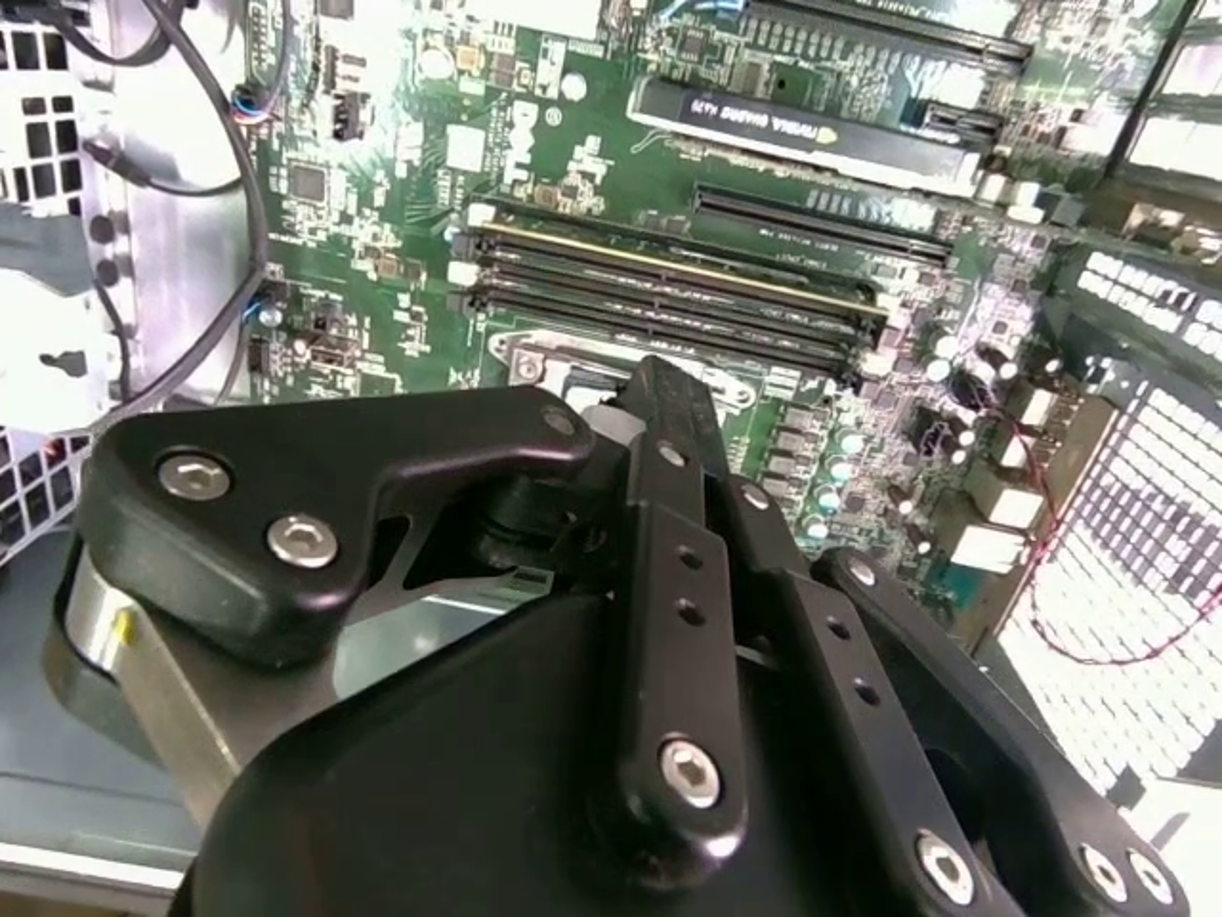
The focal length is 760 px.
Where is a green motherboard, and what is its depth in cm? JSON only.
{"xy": [440, 123], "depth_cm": 25.2}
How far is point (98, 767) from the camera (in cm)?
22.9
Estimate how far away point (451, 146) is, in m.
0.256
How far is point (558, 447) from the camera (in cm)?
11.0
